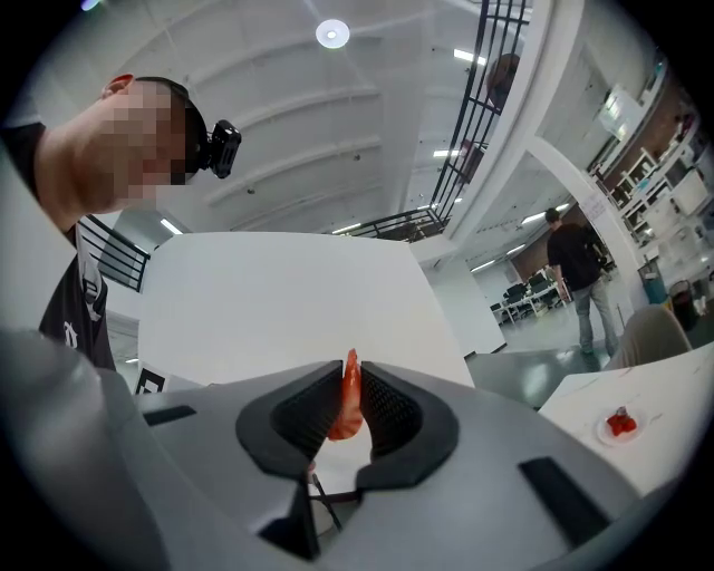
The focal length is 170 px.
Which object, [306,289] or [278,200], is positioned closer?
[306,289]

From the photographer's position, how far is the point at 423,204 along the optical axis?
699.8cm

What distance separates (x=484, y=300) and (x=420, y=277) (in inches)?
157.16

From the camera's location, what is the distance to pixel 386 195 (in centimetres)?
566.6

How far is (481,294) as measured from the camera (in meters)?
4.108

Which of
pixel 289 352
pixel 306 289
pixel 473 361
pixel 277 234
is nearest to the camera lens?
pixel 289 352

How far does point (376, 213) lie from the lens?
6788 mm

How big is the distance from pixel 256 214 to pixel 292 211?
123.0 centimetres

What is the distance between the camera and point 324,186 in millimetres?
4953

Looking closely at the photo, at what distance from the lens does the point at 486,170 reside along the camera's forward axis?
1.743m

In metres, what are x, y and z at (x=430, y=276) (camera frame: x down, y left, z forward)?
(-0.194, -2.072, 4.470)

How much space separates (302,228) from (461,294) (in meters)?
5.820

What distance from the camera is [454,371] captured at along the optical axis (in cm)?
112.5

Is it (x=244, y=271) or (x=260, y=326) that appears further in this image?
(x=244, y=271)

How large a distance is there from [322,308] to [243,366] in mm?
762

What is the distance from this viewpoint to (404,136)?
11.045ft

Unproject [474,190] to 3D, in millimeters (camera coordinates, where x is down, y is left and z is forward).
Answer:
(-1462, -1870, 2128)
